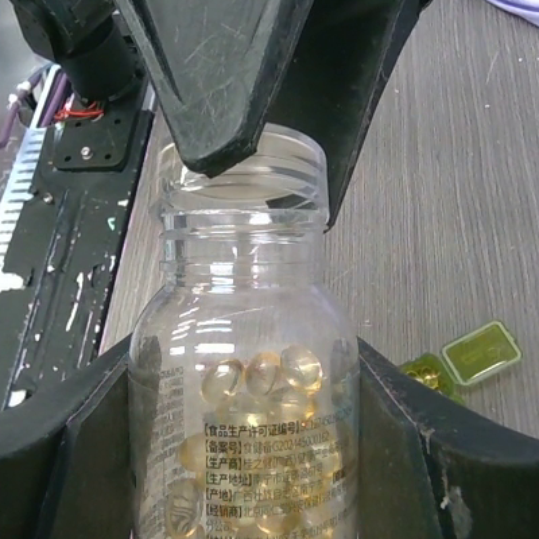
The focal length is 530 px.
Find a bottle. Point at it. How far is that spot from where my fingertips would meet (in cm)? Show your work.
Where the fingertips would meet: pixel (245, 345), depth: about 14.9 cm
Bottle: pixel (243, 356), depth: about 9.8 cm
Forward = object depth - fingertip depth = 9.8 - 14.9 = -5.1 cm
Right of the fingertips: about 0.0 cm
Down from the fingertips: about -0.4 cm
Straight-line distance = sqrt(forward^2 + right^2 + down^2) = sqrt((-5.1)^2 + 0.0^2 + (-0.4)^2) = 5.1 cm
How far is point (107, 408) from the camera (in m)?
0.102
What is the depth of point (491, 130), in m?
0.407
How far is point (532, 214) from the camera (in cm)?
36.9
